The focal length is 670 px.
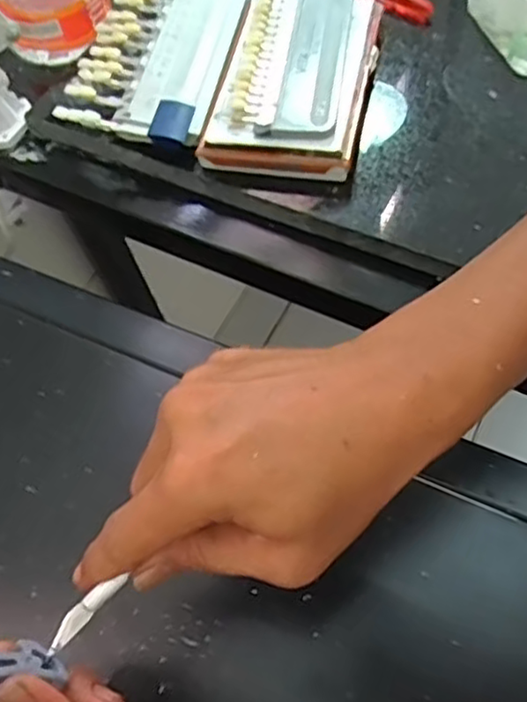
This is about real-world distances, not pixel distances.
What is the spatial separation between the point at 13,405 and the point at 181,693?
0.208m

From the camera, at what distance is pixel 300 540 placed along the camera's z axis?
245 mm

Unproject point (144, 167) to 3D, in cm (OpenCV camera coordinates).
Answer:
(-7.9, -12.3, 44.9)

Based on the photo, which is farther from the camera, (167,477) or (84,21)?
(84,21)

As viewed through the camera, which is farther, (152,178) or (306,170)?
(152,178)

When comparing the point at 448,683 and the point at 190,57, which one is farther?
the point at 190,57

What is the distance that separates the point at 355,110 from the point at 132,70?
6.12 inches

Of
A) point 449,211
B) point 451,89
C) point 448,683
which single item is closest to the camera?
point 448,683

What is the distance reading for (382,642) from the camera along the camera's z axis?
349 millimetres

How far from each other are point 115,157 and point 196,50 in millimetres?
93

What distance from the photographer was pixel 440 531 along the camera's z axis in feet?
1.222

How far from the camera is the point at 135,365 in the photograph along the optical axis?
44.2 cm

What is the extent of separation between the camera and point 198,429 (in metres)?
0.242

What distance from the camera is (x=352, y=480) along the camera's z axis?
24.5cm

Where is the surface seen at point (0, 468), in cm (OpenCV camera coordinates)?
(-16.3, 7.3, 42.0)

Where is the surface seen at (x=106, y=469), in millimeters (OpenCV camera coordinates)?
(-95, 72, 410)

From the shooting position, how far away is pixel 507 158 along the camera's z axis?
401mm

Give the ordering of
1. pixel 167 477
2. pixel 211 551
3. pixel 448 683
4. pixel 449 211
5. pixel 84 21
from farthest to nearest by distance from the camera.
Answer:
pixel 84 21
pixel 449 211
pixel 448 683
pixel 211 551
pixel 167 477

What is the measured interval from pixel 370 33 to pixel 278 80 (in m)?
0.079

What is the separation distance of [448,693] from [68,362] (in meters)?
0.303

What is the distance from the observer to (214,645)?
1.170ft

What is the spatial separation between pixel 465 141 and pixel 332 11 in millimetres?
129

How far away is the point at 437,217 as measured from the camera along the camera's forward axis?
0.386 m
